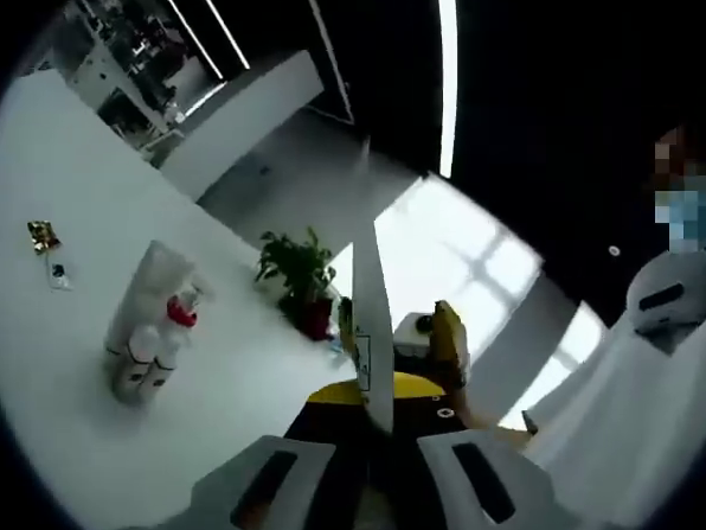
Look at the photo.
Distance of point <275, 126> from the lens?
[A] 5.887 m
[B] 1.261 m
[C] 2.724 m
[C] 2.724 m

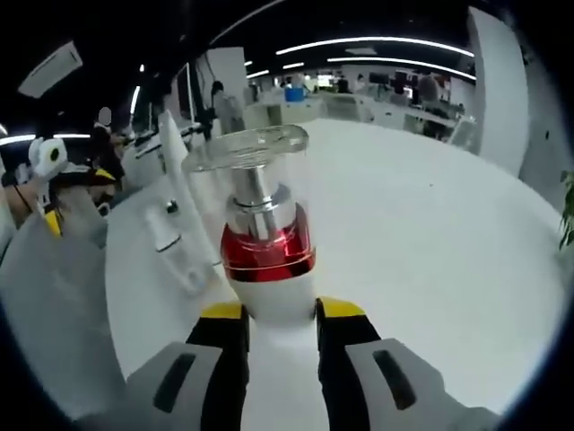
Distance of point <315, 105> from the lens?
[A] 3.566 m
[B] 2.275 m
[B] 2.275 m

